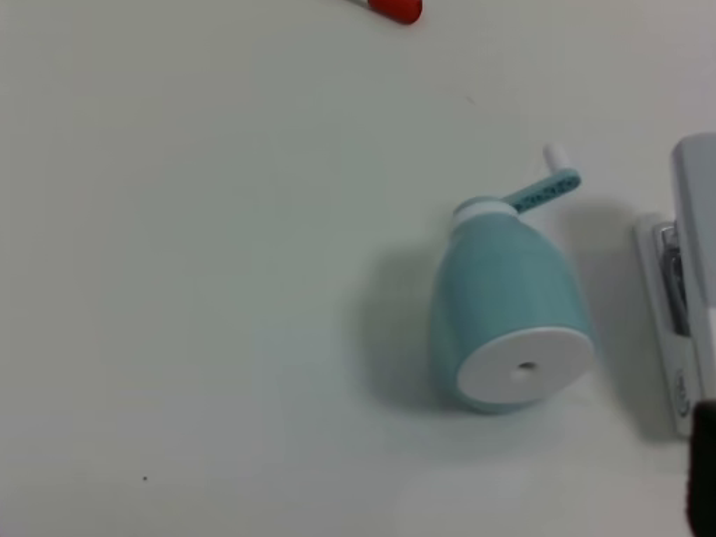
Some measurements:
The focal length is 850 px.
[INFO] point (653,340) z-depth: 16.5 in
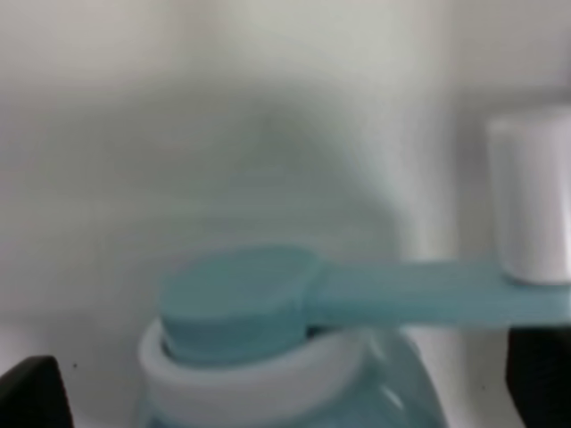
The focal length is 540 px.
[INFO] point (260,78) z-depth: 4.8 in
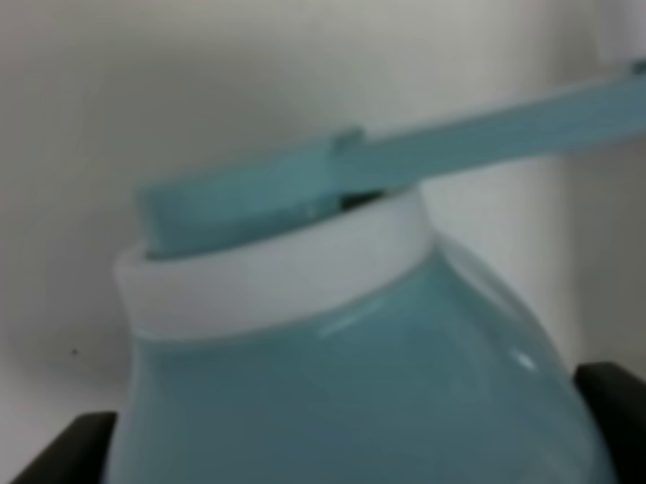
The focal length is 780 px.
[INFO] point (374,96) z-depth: 5.3 in
